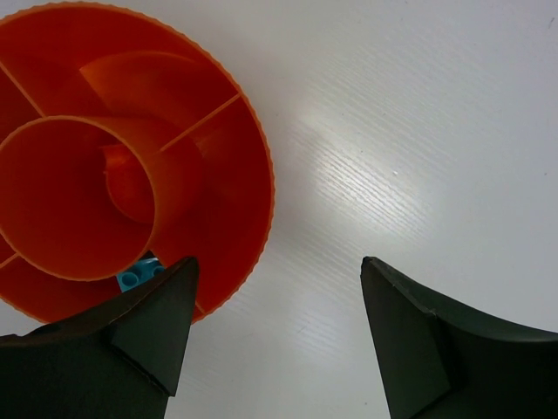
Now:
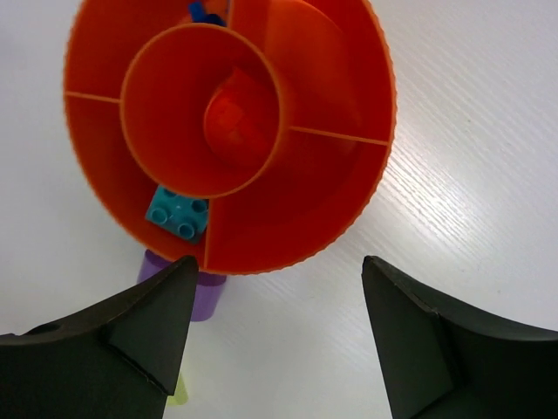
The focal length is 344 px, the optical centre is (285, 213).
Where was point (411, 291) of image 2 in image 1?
on the gripper
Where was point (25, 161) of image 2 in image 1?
out of view
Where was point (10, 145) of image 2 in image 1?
out of view
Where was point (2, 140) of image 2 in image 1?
out of view
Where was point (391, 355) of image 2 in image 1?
on the gripper
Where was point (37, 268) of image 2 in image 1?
out of view
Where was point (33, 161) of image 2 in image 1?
out of view
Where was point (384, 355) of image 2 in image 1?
on the gripper
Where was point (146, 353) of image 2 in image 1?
on the gripper
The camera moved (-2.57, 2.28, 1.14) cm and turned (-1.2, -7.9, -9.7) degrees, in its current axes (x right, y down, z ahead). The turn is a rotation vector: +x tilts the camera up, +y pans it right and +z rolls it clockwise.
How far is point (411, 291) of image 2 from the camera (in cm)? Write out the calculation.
Match in image 1: it moves with the camera, so can't triangulate
Depth ≈ 9.9 cm
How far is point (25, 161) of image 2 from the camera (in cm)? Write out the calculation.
Match in image 1: out of view, so can't triangulate
Depth ≈ 26.9 cm
